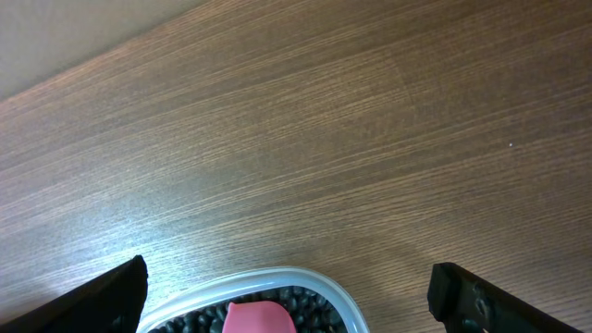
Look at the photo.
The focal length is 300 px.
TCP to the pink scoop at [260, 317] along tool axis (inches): 2.2
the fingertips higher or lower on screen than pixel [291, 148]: lower
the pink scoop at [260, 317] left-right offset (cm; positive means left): 2.0
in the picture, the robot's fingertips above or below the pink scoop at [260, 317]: above
